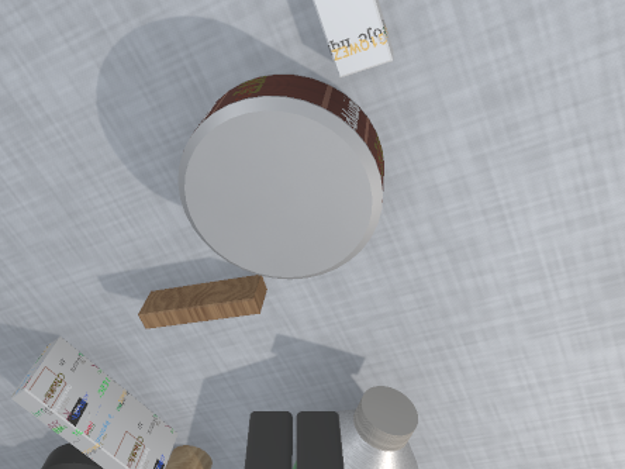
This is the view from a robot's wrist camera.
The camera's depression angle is 57°.
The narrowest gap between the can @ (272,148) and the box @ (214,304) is 2.3 cm.
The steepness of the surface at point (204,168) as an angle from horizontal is 0°.
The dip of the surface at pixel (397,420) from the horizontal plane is 90°.
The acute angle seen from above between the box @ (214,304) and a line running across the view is 16°.
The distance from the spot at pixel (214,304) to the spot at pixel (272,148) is 10.0 cm.
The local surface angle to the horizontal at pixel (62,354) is 90°.
